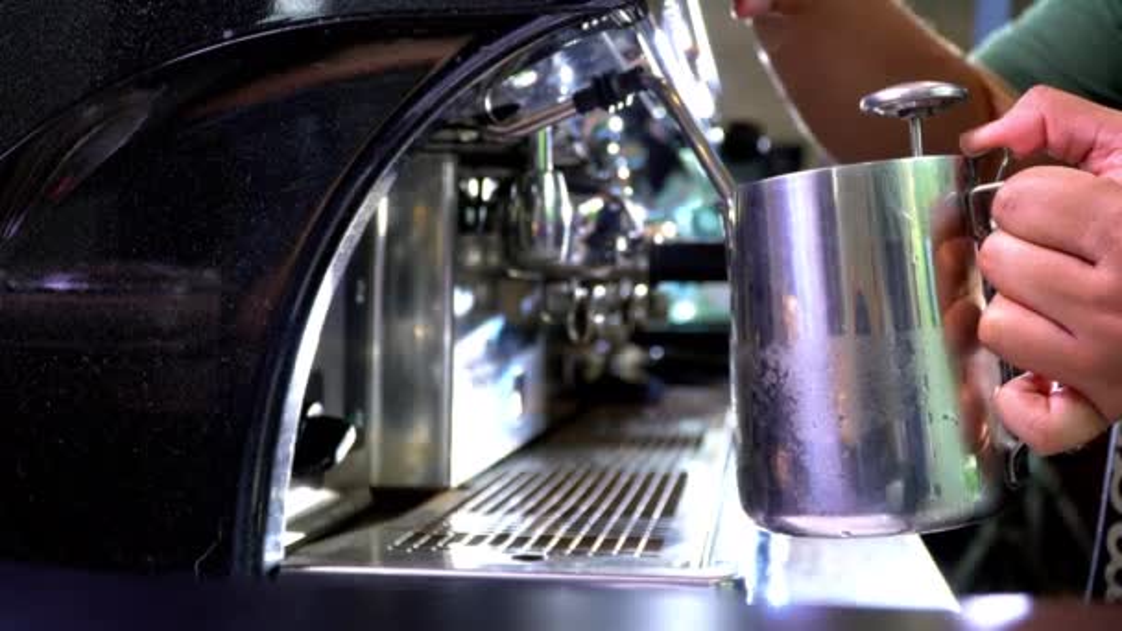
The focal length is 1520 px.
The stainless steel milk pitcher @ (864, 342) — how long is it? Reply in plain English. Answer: I'd put the stainless steel milk pitcher @ (864, 342) at 16.0 cm.
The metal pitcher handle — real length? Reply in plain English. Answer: close to 12.2 cm
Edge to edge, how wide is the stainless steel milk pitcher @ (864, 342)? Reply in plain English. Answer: Somewhere near 9.6 cm.
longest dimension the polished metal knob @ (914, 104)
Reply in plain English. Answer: I make the polished metal knob @ (914, 104) about 3.9 cm.
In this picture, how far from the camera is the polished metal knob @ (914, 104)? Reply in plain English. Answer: I'd say 56.6 cm.
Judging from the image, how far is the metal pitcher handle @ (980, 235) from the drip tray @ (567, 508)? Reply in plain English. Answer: Roughly 34.4 cm.
